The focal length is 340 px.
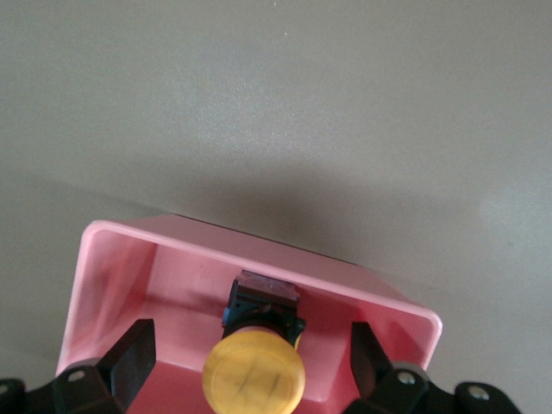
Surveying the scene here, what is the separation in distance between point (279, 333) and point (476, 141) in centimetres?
15.6

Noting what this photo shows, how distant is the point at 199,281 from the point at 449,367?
6.58 inches

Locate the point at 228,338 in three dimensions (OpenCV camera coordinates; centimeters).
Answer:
(-1.8, 4.8, 12.4)

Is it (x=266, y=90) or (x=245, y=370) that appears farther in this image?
(x=266, y=90)

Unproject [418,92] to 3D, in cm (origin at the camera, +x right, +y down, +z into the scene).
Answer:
(7.9, -6.5, 18.6)

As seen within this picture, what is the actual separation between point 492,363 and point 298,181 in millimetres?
171

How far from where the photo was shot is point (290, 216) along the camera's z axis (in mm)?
195

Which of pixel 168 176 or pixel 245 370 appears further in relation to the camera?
pixel 168 176

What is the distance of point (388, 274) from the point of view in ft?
0.66

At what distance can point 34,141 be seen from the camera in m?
0.19

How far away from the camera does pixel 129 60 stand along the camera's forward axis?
0.596 ft

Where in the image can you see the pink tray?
(259, 251)

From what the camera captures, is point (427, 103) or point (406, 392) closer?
point (406, 392)

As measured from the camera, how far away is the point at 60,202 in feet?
0.63

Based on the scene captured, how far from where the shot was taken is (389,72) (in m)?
0.18

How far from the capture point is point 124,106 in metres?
0.18

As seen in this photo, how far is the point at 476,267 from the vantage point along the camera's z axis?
20.2 cm

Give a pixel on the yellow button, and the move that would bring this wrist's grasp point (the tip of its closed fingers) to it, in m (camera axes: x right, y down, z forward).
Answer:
[254, 372], offset (0.002, -0.001, -0.044)

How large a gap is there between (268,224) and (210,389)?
9.6cm
